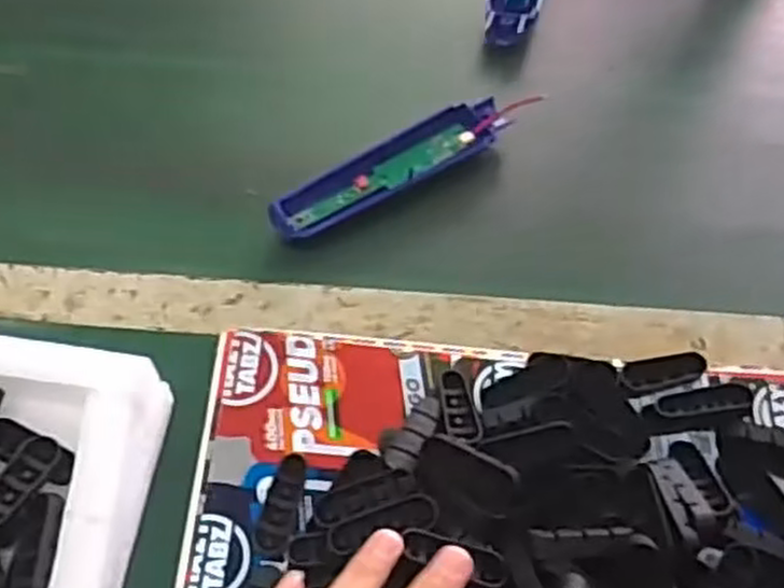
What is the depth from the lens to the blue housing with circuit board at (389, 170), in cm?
51.4
